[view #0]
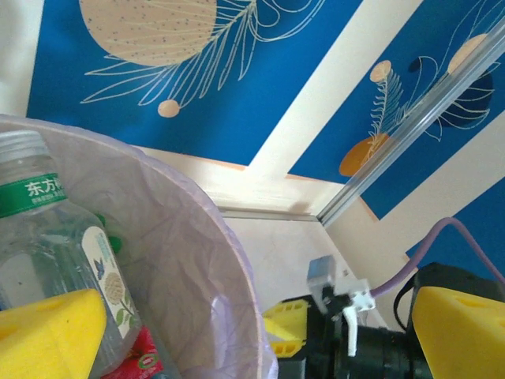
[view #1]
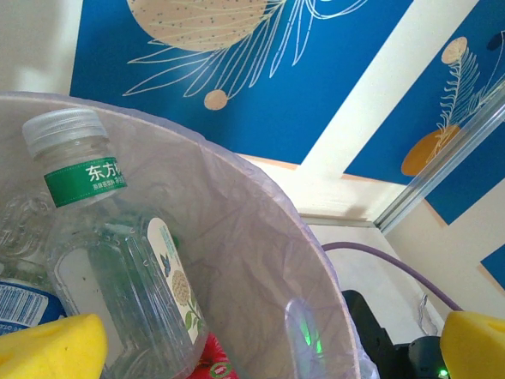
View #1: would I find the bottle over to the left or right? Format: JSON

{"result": "left"}

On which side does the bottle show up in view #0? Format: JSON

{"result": "left"}

